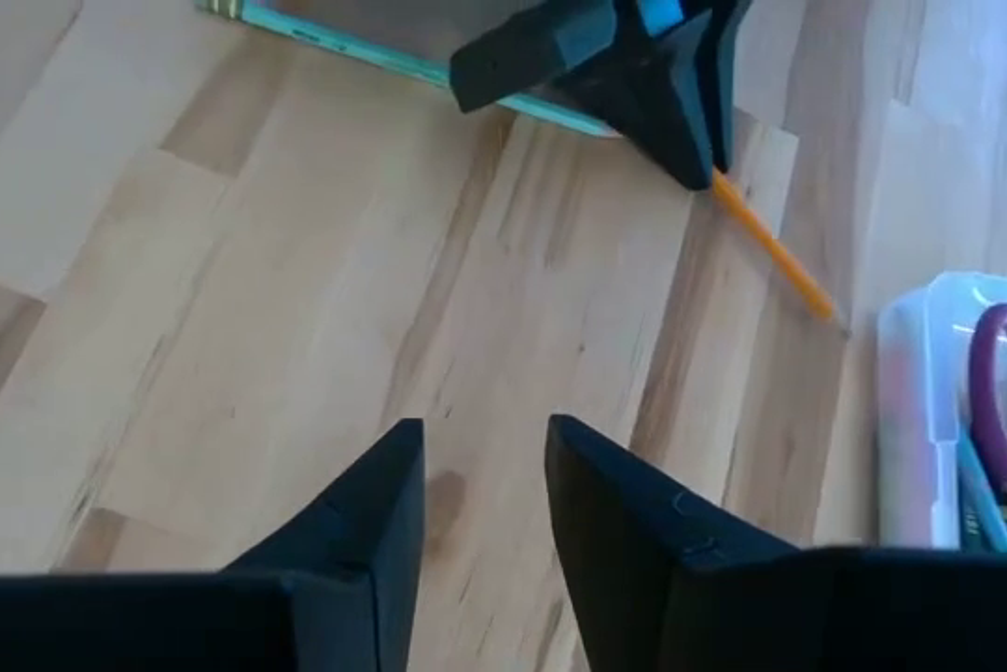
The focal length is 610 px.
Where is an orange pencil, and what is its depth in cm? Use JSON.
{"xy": [726, 193], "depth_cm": 26.7}
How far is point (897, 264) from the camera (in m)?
0.281
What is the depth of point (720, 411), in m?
0.248
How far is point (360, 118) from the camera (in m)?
0.244
